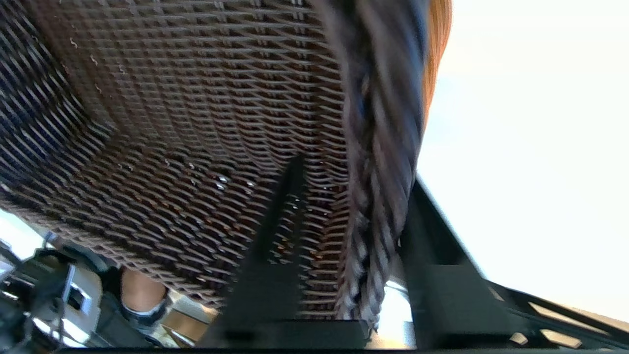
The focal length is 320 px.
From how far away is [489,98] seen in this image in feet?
0.748

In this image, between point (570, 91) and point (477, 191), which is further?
point (477, 191)

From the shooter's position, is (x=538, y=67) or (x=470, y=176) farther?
(x=470, y=176)

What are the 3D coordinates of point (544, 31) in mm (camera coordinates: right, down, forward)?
(142, -91, 195)

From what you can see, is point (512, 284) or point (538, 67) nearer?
point (538, 67)

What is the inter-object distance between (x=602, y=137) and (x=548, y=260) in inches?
5.06

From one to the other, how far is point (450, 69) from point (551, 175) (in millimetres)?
118

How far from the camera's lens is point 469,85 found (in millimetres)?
228

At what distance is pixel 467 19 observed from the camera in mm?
203

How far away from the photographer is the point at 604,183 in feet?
0.778

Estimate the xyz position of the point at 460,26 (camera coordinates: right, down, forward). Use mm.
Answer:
(95, -100, 207)

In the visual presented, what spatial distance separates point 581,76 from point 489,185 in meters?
0.100

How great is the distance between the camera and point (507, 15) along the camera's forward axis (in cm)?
19.7

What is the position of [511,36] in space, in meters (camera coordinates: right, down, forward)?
(0.126, -0.091, 0.202)

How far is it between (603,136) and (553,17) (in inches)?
3.65

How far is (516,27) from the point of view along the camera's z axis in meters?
0.199

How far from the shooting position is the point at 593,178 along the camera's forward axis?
237 millimetres

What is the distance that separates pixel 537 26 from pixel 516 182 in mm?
120

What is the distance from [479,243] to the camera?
307 mm

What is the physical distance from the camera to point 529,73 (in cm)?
21.1
